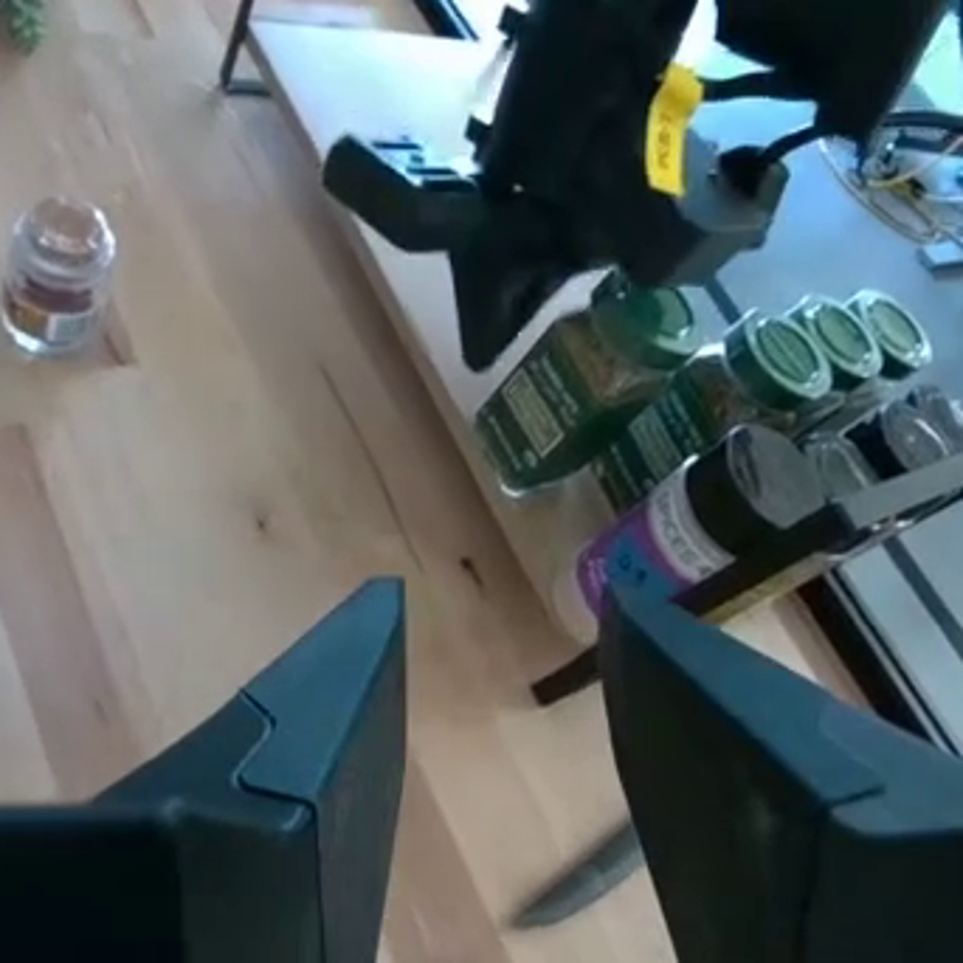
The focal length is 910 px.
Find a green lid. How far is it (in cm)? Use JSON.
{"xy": [772, 353], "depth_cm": 36.0}
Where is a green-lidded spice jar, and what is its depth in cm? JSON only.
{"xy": [589, 375], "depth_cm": 35.8}
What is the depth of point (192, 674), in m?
0.35
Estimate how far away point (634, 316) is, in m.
0.34
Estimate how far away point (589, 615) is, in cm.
36.7
